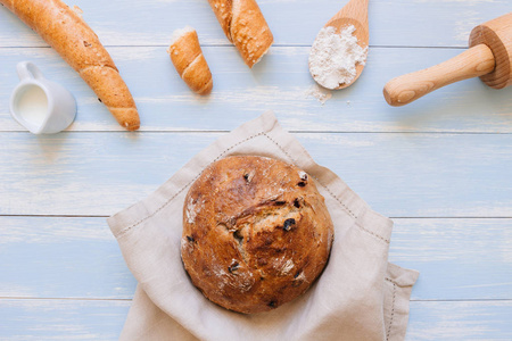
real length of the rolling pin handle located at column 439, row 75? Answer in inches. about 5 in
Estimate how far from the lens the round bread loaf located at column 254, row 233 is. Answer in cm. about 49 cm
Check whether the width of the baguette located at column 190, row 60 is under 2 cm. no
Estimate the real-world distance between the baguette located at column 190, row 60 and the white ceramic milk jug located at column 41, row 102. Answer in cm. about 17 cm
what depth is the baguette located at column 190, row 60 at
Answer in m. about 0.57 m
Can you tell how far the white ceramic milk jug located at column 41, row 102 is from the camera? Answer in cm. about 56 cm
